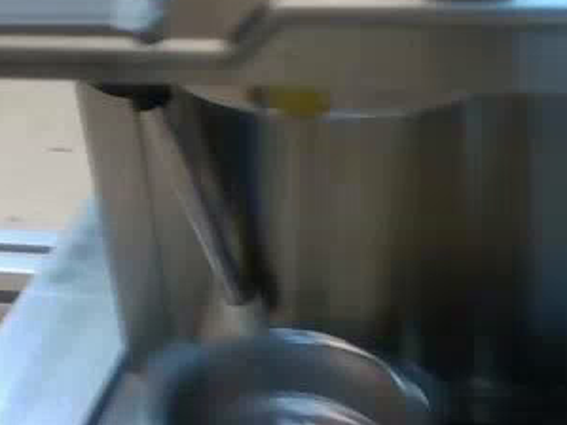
Need the camera-distance difference: the surface at <6, 169> minus the surface at <530, 291>. Measure in cm.
How much farther the surface at <6, 169> is than the surface at <530, 291> from the camera: 26.7 centimeters.
From where the camera stands, is the surface at <196, 42> or the surface at <440, 188> closer?
Depth-wise, of the surface at <196, 42> and the surface at <440, 188>, the nearer is the surface at <196, 42>.
I need the actual distance from the surface at <492, 382> to the surface at <560, 281>, not the on-screen one. Measure in cm.
From the surface at <492, 382> to the surface at <560, 281> it is 4.5 centimeters.
Check: the surface at <492, 382> nearer than 20 centimeters to camera? Answer yes or no.
no
